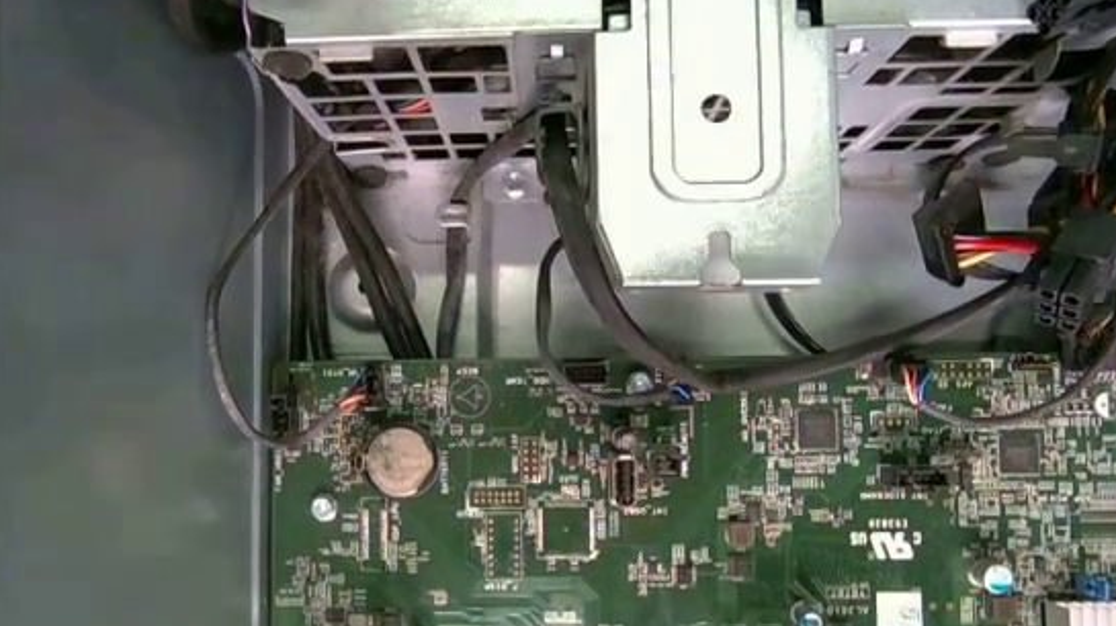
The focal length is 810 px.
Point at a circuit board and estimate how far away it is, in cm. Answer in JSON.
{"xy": [850, 561], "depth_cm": 23.5}
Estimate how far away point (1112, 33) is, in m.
0.167
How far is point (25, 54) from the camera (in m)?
0.133
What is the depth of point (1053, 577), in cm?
23.2
